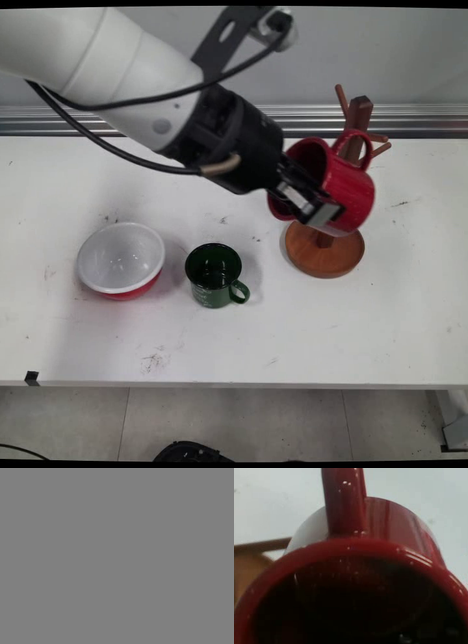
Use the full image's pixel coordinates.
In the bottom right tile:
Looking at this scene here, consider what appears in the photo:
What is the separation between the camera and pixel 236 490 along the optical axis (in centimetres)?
57.2

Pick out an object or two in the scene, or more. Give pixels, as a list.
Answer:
- red mug (371, 581)

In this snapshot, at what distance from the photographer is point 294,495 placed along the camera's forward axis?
1.916 feet

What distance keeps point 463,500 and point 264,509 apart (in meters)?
0.281

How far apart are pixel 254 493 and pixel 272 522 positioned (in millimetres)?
49

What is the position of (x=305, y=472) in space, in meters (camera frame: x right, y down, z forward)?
(-0.063, -0.116, 0.607)

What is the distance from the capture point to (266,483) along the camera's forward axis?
0.586 meters

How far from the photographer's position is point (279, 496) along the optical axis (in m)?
0.579

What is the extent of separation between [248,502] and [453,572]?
0.909 ft

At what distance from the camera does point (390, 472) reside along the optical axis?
2.077ft

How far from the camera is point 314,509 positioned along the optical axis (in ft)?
1.892

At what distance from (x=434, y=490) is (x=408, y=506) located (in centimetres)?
5.8

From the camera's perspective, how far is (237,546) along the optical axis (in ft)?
1.165

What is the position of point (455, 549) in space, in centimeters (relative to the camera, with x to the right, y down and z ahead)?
(14.2, -0.9, 58.3)

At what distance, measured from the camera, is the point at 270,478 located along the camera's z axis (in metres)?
0.591
